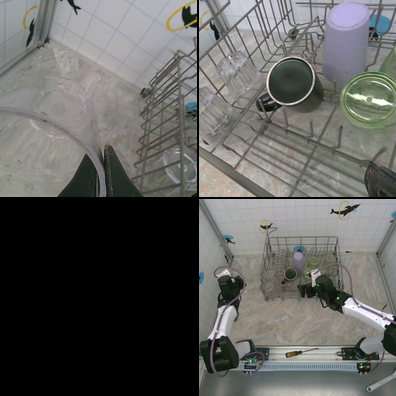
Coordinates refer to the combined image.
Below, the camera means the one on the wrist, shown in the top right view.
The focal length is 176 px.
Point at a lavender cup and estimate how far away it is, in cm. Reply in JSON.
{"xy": [346, 40], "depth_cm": 25.8}
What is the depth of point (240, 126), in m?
0.379
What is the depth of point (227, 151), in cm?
37.1
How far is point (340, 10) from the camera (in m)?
0.263
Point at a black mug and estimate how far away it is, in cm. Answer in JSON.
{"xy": [291, 83], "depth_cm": 27.4}
